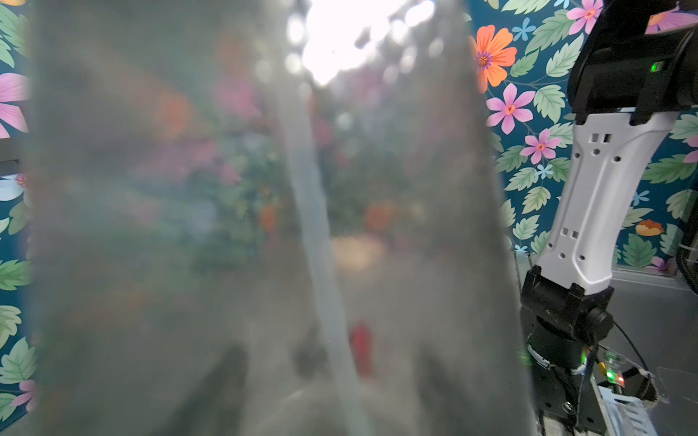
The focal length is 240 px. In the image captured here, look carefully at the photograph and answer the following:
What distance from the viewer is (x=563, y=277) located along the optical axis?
295mm

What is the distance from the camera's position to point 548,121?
51.4 cm

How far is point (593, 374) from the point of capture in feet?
1.09

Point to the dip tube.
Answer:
[313, 226]

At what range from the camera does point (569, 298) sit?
0.961 feet

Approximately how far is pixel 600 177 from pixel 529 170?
35.9 centimetres

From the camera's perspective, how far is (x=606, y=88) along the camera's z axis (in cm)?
24.5

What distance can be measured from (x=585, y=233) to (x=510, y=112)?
14.45 inches

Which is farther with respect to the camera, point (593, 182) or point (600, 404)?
point (600, 404)

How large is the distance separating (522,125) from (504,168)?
9.2cm

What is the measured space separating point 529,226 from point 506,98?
0.970ft

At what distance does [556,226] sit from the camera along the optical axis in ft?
0.97

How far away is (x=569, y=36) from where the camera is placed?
452mm

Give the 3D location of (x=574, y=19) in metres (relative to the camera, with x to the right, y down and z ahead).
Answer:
(0.429, -0.340, 0.439)

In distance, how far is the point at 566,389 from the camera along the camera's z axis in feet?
1.10

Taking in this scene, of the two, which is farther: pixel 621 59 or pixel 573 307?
pixel 573 307

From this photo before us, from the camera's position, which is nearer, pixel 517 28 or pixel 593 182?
pixel 593 182

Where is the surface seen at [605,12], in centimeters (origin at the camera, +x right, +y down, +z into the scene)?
(26.1, -18.8, 23.7)

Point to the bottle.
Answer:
[189, 226]
